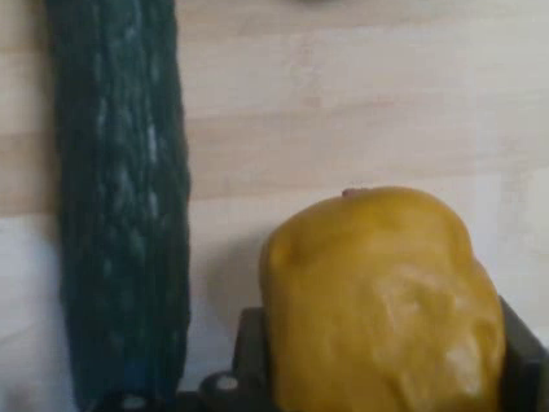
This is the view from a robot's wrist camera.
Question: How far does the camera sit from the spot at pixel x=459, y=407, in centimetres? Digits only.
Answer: 14.5

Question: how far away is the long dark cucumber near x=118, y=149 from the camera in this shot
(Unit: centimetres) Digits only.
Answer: 19.8

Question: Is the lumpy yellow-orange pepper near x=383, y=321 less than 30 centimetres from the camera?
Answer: Yes

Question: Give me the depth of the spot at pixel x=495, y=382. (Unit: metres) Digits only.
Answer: 0.151

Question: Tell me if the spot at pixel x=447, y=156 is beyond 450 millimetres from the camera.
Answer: No

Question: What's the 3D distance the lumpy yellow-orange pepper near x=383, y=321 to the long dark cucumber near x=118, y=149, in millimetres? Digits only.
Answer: 86

